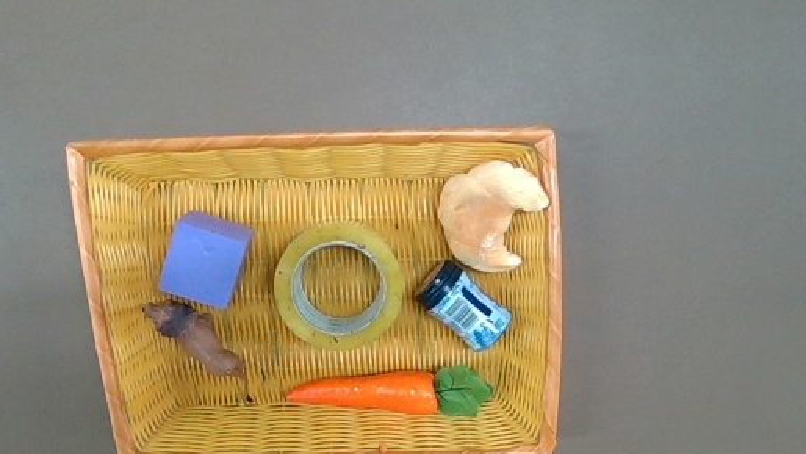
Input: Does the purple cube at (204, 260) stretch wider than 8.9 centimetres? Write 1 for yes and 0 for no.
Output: 0
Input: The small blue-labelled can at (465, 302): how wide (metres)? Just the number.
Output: 0.04
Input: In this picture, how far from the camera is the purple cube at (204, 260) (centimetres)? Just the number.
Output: 50
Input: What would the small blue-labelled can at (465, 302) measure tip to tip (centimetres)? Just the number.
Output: 8
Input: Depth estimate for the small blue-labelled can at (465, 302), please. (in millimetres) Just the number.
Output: 526
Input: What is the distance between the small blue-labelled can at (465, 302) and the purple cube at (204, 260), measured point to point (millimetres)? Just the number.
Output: 224
